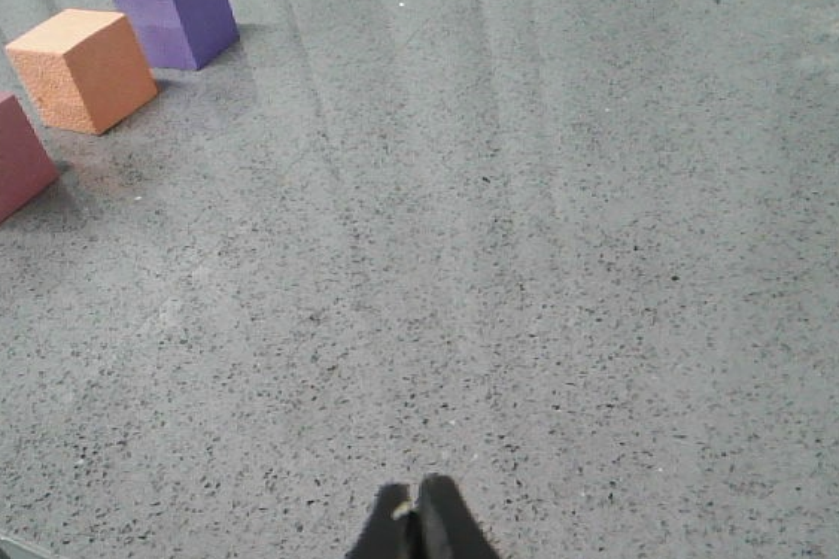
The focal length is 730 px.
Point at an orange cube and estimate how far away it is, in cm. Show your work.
Location: (82, 69)
Endpoints: (32, 99), (136, 42)
Size in the image = √((136 − 32)² + (99 − 42)²) = 119 px
Real size ≈ 8.3 cm
Depth = focal length × real size / size in the image = 730 × 8.3 / 119 = 50.9 cm
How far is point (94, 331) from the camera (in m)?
0.368
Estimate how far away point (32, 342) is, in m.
0.369
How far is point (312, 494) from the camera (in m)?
0.282
